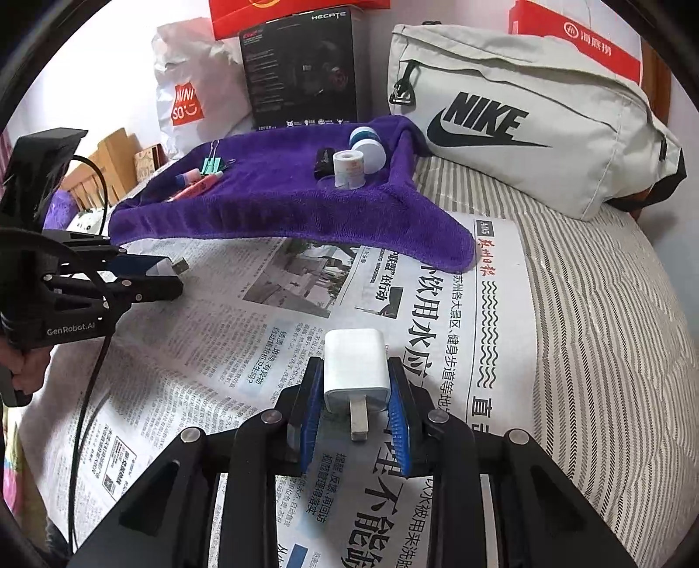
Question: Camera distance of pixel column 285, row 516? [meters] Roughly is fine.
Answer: 0.08 m.

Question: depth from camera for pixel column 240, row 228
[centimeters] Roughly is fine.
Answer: 20 cm.

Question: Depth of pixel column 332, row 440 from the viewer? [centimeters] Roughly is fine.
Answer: 10 cm.

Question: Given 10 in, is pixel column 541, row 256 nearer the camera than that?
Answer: Yes.

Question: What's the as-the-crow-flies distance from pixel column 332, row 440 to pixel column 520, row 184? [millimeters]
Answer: 294 mm.

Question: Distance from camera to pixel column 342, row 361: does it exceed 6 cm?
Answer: Yes.

